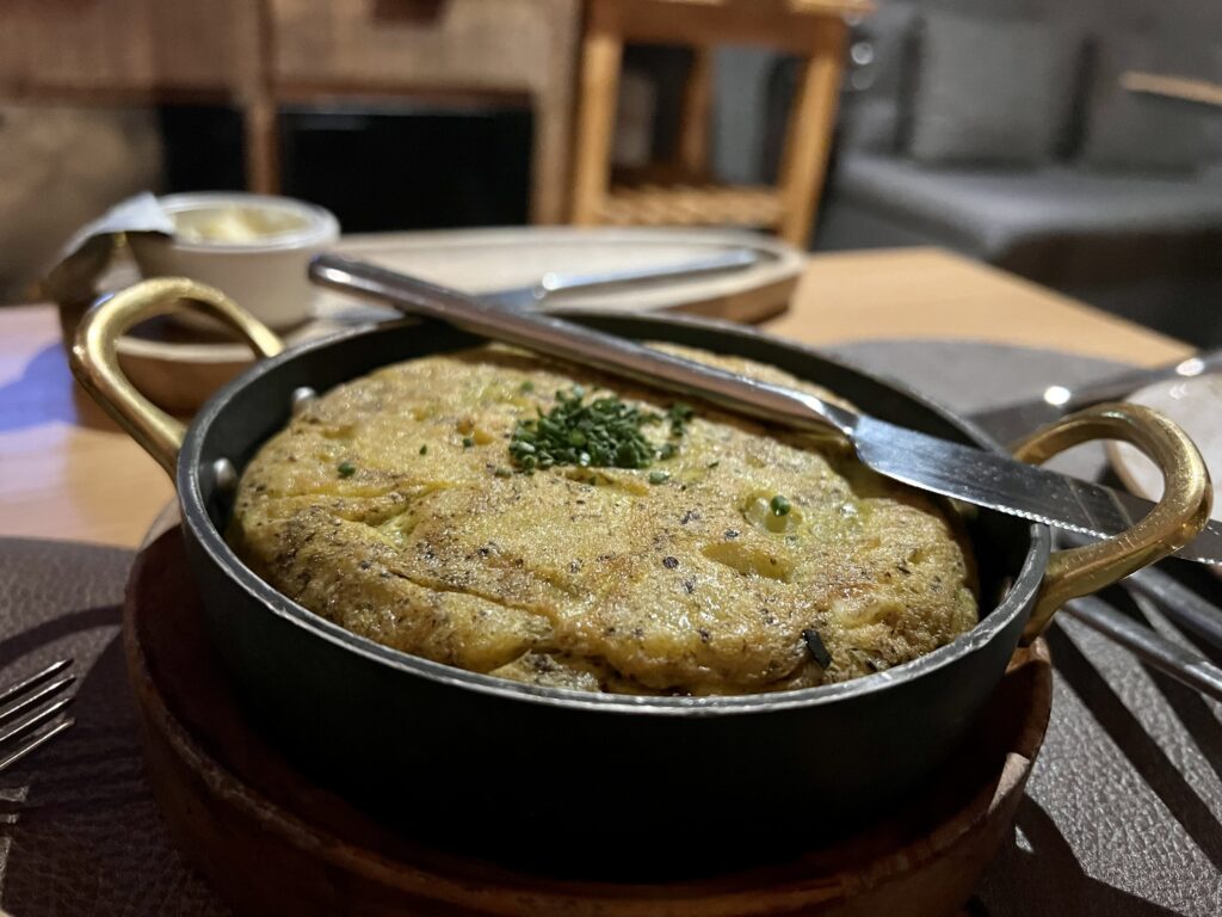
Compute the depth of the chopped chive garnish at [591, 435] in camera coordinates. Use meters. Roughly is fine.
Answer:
0.31
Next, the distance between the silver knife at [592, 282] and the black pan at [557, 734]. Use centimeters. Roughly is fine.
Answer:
26
